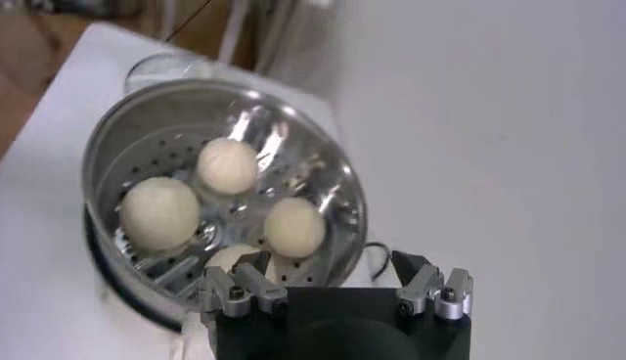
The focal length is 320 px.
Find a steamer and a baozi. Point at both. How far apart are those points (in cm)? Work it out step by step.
Steamer: pixel (117, 117), depth: about 31.6 cm
Baozi: pixel (227, 164), depth: about 37.9 cm
Offset in the image plane: about 10.2 cm
Depth offset = 37.9 - 31.6 = 6.3 cm
Straight-line distance = sqrt(offset in the image plane^2 + depth offset^2) = sqrt(10.2^2 + 6.3^2) = 12.0 cm
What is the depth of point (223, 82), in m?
0.417
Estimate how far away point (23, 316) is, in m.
0.363
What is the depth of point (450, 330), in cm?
13.6
